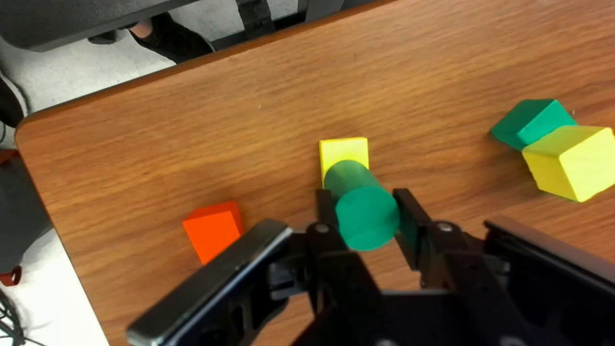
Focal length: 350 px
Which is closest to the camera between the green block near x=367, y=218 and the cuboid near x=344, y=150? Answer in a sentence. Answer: Comparing how far the green block near x=367, y=218 and the cuboid near x=344, y=150 are from the camera, the nearer is the green block.
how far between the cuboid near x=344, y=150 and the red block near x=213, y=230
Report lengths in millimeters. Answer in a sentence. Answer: Measured in 3D, the distance from the cuboid near x=344, y=150 to the red block near x=213, y=230 is 94 millimeters.
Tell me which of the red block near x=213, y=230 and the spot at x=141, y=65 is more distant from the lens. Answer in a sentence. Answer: Between the red block near x=213, y=230 and the spot at x=141, y=65, the object deeper in the scene is the spot at x=141, y=65.
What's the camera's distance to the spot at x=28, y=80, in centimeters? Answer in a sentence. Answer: The depth of the spot at x=28, y=80 is 101.3 centimeters.
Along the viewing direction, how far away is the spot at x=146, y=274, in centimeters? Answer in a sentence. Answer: The z-distance from the camera to the spot at x=146, y=274 is 24.2 centimeters.
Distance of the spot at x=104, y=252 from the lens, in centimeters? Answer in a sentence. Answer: From where the picture was taken, the spot at x=104, y=252 is about 23.8 centimeters away.
